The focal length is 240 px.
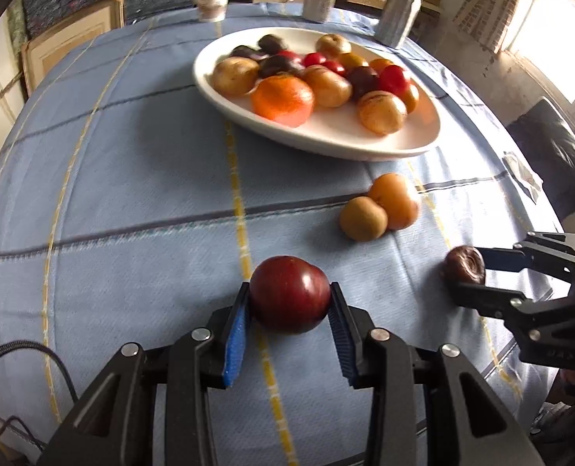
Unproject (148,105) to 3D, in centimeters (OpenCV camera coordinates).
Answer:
(-14.0, -12.8, 18.8)

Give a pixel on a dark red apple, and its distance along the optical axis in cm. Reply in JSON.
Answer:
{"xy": [289, 293], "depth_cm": 9.7}

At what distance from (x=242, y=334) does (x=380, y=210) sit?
10.6 centimetres

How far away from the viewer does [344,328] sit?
3.27 inches

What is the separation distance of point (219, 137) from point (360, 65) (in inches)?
6.63

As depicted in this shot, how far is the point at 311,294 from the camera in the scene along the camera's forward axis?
0.100 metres

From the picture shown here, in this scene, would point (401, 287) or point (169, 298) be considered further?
point (401, 287)

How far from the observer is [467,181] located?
20.7 centimetres

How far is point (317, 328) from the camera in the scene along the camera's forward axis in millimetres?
126

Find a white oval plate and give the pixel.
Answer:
[371, 144]

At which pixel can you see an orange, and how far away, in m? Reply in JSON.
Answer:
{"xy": [283, 100], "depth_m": 0.147}

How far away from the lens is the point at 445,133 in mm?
242

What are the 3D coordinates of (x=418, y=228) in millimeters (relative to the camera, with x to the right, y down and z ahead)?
(102, -4, 167)

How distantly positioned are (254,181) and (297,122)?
2.14 inches

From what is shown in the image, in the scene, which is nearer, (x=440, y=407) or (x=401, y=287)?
(x=440, y=407)

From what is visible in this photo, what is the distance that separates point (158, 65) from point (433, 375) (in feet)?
1.267

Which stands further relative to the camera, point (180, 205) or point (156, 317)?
point (180, 205)

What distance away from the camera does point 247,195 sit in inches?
6.24

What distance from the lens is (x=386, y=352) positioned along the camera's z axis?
0.219 ft

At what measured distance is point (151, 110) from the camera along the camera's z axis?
185mm
